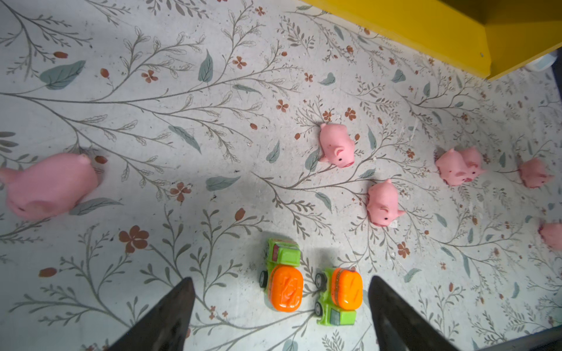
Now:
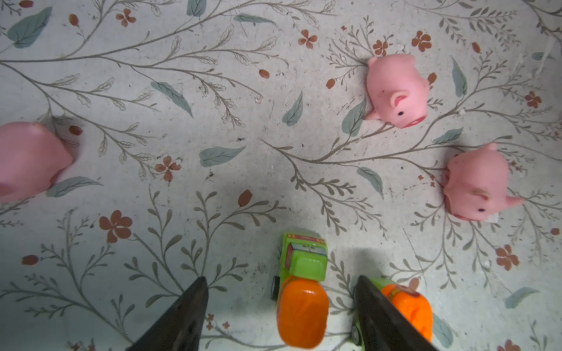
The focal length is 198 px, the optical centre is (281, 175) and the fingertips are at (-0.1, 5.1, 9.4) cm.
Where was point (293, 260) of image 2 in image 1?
[280, 254]
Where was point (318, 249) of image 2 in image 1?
[294, 247]
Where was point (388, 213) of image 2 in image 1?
[335, 223]
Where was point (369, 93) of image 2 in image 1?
[321, 144]
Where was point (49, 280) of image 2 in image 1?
[67, 290]
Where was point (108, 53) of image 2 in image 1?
[134, 101]
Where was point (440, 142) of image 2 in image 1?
[363, 177]
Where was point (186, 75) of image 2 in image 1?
[196, 122]
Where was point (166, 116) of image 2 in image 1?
[180, 152]
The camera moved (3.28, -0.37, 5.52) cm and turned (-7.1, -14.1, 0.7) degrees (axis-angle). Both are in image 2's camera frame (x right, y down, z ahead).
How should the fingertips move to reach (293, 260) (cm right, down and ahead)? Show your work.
Match in image 1: (280, 254)
Lens distortion: small
Without the rotation = (280, 254) rotated by (7.1, 14.1, -0.7) degrees = (330, 228)
Shift in x = 330 − 293 = 37 px
Pixels from centre = 330 − 281 = 49 px
Depth = (focal length × move right − pixels from centre × move ahead) / shift = (198 × 3.28 − 49 × 5.52) / 37 = (649.44 − 270.48) / 37 = 378.96 / 37 = 10.2 cm
Right of the camera ≈ 0.6 cm
Down from the camera ≈ 4.1 cm
From the fingertips = (right, down, depth) − fingertips = (0.6, 4.1, 10.2) − (-0.1, 5.1, 9.4) = (0.7, -1.0, 0.8) cm
Between the fingers? maybe
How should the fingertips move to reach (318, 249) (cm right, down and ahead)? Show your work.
Match in image 1: (294, 247)
Lens distortion: small
Without the rotation = (294, 247) rotated by (7.1, 14.1, -0.7) degrees = (344, 222)
Shift in y = 222 − 249 = -27 px
Pixels from centre = 222 − 175 = 47 px
Depth = (focal length × move down − pixels from centre × move ahead) / shift = (198 × (-0.37) − 47 × 5.52) / (-27) = (-73.26 − 259.44) / (-27) = -332.7 / (-27) = 12.3 cm
Right of the camera ≈ 2.3 cm
Down from the camera ≈ 4.3 cm
From the fingertips = (right, down, depth) − fingertips = (2.3, 4.3, 12.3) − (-0.1, 5.1, 9.4) = (2.4, -0.8, 2.9) cm
Between the fingers? no
